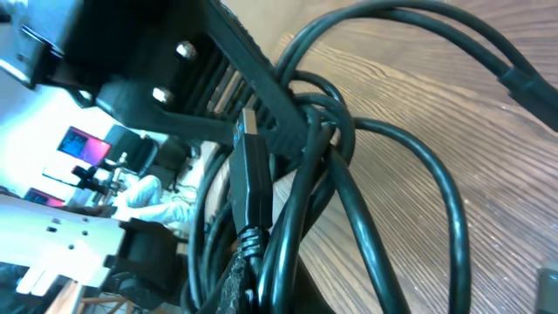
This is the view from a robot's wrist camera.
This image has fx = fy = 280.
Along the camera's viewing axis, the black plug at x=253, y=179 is 0.094 metres out.
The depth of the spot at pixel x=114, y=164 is 2.578 metres.
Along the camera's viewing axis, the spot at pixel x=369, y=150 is 0.334 metres out.
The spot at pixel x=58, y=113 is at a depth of 2.863 metres.
